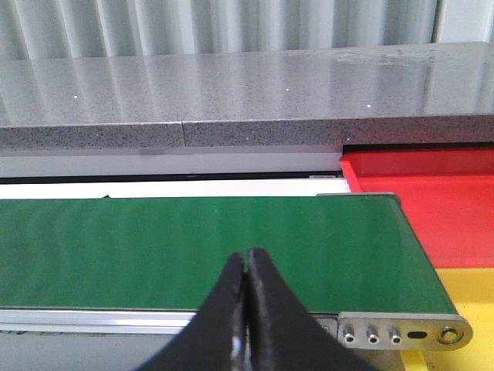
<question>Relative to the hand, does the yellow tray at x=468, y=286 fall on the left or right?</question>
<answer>My answer: right.</answer>
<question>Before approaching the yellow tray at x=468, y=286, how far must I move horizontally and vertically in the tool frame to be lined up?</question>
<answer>You'd move 18.6 centimetres to the right and 12.7 centimetres down.</answer>
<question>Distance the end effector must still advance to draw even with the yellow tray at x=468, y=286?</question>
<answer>Roughly 16.7 centimetres ahead of the tips.</answer>
